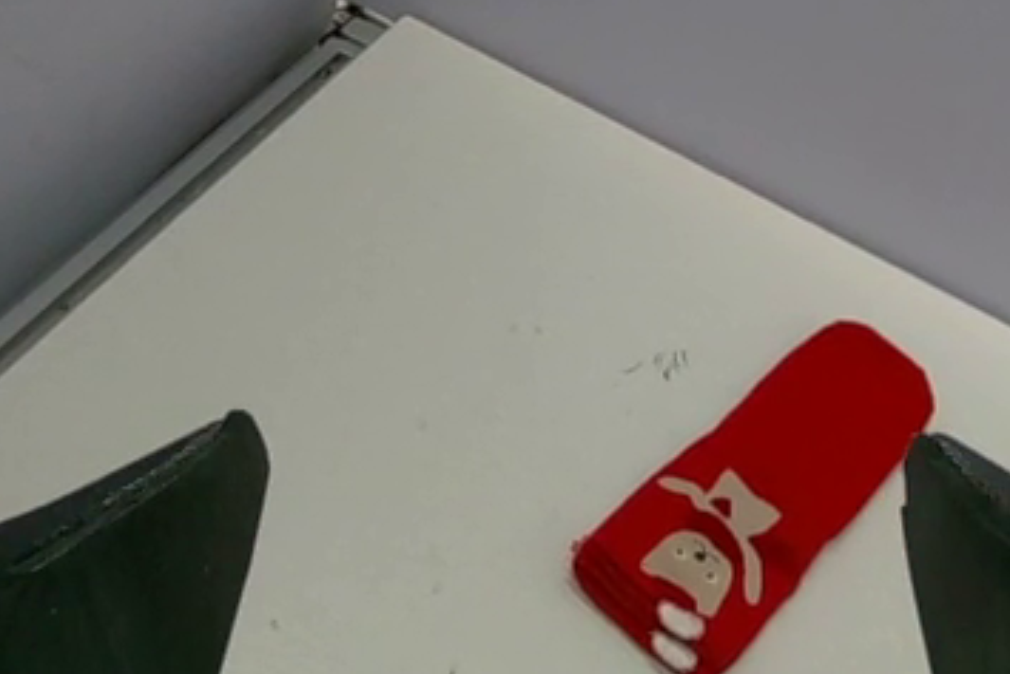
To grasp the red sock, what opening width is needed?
It measures about 7.8 cm.
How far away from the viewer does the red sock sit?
The red sock sits about 51.0 cm away.
